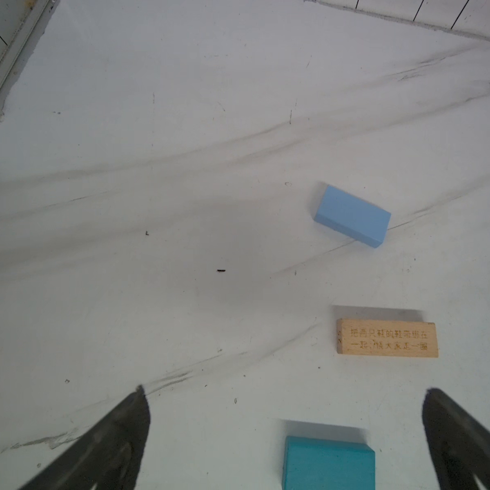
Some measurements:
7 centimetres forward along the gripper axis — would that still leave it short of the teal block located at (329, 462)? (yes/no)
No.
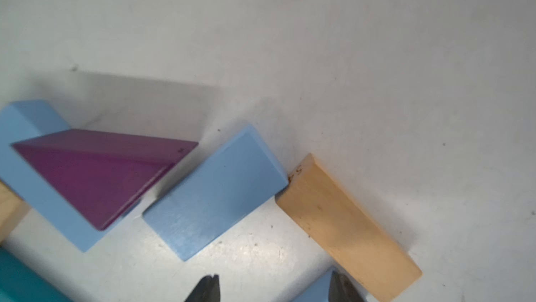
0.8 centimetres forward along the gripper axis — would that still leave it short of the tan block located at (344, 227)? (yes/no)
Yes.
